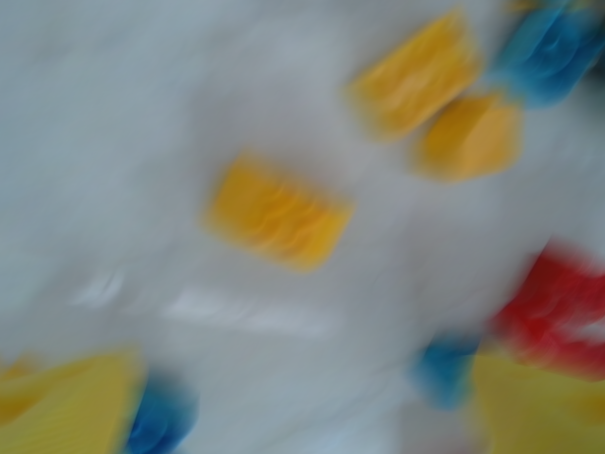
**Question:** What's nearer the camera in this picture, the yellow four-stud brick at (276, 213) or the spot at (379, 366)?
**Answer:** yellow four-stud brick at (276, 213)

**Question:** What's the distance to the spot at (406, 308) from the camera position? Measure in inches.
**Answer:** 8.6

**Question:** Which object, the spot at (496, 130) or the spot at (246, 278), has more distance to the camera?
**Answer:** spot at (246, 278)

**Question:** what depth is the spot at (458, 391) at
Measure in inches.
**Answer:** 8.1

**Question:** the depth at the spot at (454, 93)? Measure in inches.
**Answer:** 6.5

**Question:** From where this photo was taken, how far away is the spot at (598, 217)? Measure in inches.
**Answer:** 9.1

